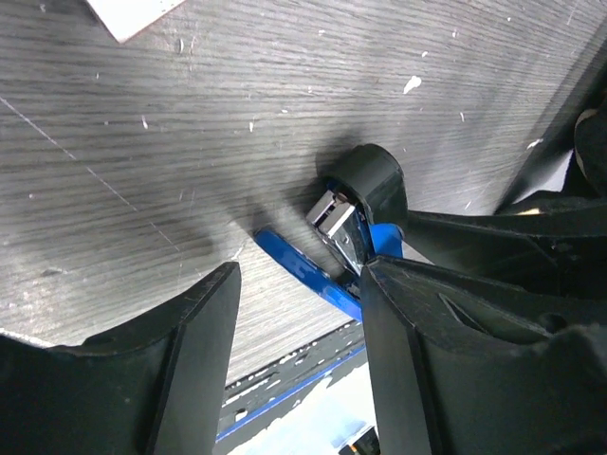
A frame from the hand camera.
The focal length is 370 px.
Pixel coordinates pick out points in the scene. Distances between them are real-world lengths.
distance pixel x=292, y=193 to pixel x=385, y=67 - 6.2 cm.
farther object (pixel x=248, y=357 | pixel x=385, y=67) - Pixel x=248, y=357.
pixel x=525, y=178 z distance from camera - 38.8 cm.
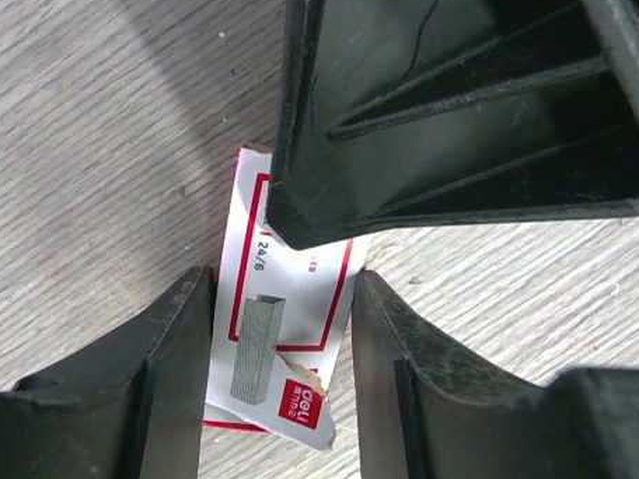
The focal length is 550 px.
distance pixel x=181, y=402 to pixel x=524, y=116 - 7.8 cm.
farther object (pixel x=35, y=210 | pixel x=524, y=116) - Pixel x=35, y=210.
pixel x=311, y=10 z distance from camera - 7.9 cm.
